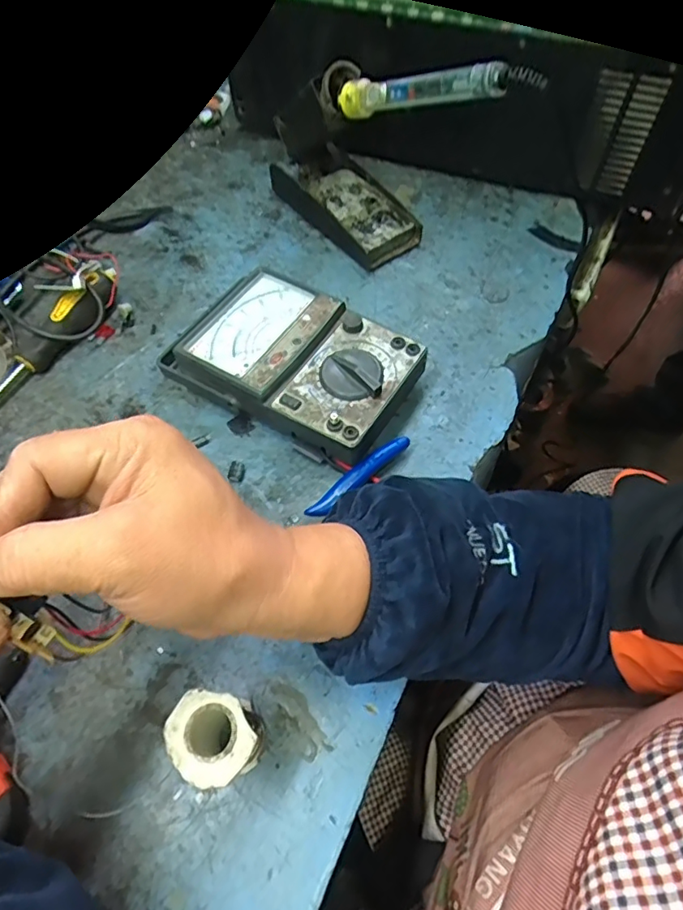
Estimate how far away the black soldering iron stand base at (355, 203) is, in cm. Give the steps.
Endpoints: (274, 163), (388, 263)
Real size ≈ 15.0 cm
Apparent size = √((388 − 274)² + (263 − 163)²) = 152 px
Focal length ≈ 540 px
Distance from the camera = focal length × real size ÷ apparent size = 540 × 15.0 ÷ 152 = 53.3 cm
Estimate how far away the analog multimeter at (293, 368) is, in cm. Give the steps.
Endpoints: (203, 314), (395, 411)
Real size ≈ 16.8 cm
Apparent size = √((395 − 203)² + (411 − 314)²) = 215 px
Distance from the camera = focal length × real size ÷ apparent size = 540 × 16.8 ÷ 215 = 42.2 cm
